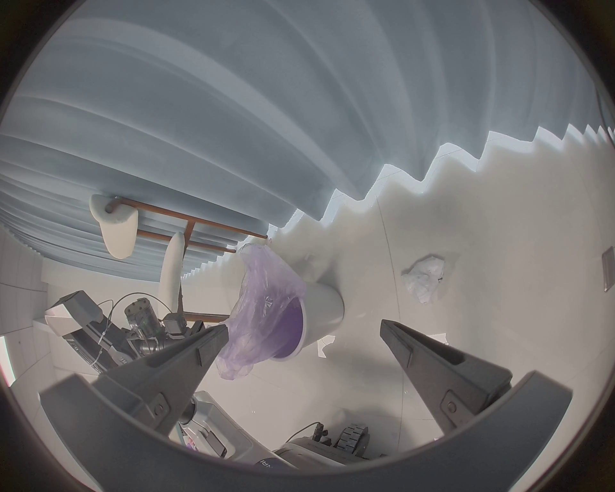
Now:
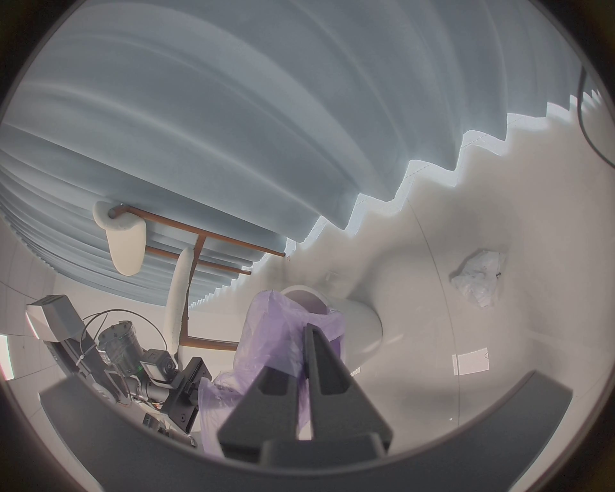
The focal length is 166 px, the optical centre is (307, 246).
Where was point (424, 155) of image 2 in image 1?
[397, 163]
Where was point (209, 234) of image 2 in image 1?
[197, 220]
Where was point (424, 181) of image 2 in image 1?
[395, 185]
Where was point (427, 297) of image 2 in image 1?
[381, 287]
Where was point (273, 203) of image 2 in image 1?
[256, 194]
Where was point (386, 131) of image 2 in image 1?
[361, 141]
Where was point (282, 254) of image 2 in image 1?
[265, 236]
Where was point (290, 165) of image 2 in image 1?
[271, 168]
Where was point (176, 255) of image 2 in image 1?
[165, 236]
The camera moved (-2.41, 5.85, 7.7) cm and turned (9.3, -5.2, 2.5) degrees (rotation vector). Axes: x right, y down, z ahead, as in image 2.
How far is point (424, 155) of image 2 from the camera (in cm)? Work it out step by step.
Match in image 1: (397, 163)
Lens distortion: too large to triangulate
Depth ≈ 36.7 cm
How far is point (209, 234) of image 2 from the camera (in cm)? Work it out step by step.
Match in image 1: (197, 220)
Lens distortion: too large to triangulate
Depth ≈ 56.7 cm
